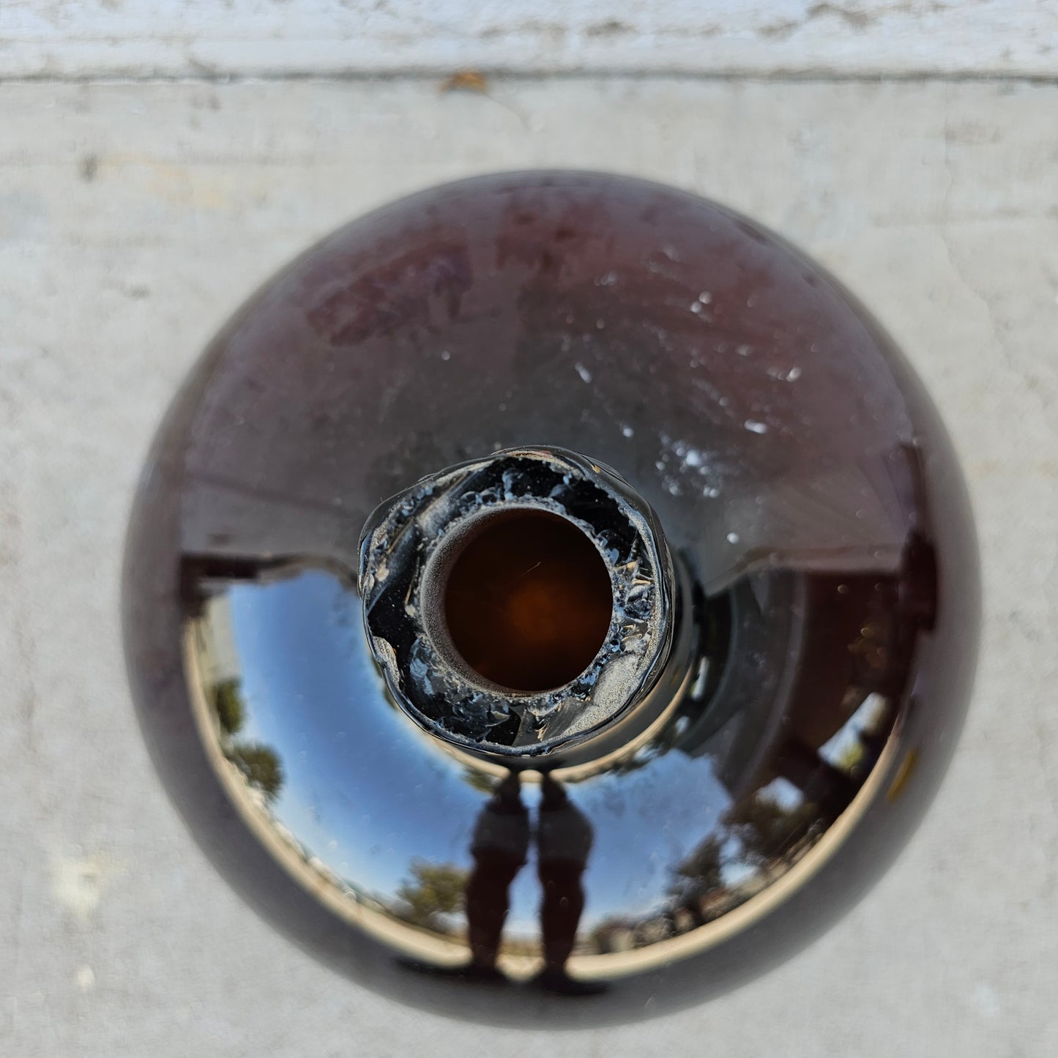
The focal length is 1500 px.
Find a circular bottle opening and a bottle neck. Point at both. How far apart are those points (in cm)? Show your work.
Circular bottle opening: at (526, 600), depth: about 13.6 cm
Bottle neck: at (522, 608), depth: about 13.6 cm
Difference across the image: about 0.1 cm
Depth difference = 13.6 - 13.6 = 0.0 cm
Distance = sqrt(difference across the image^2 + depth difference^2) = sqrt(0.1^2 + 0.0^2) = 0.1 cm
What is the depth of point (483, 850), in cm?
16.2
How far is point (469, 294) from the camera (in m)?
0.16
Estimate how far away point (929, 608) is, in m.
0.17
